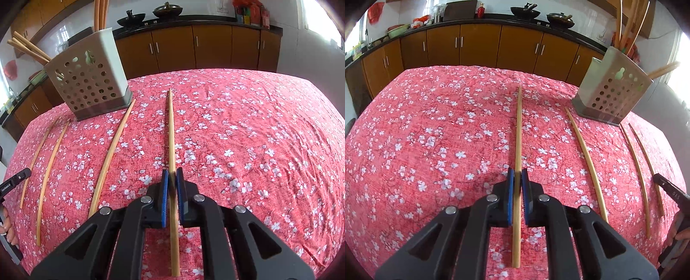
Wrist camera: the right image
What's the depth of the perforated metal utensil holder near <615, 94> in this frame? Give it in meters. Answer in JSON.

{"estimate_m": 0.181}

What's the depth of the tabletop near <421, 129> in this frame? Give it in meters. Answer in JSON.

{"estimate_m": 0.142}

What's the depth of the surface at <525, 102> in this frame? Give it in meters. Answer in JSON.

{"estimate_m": 0.216}

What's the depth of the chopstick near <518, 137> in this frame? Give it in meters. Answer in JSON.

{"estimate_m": 0.160}

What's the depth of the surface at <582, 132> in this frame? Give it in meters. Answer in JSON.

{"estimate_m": 0.198}

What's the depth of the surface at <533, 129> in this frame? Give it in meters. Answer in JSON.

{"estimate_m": 0.178}

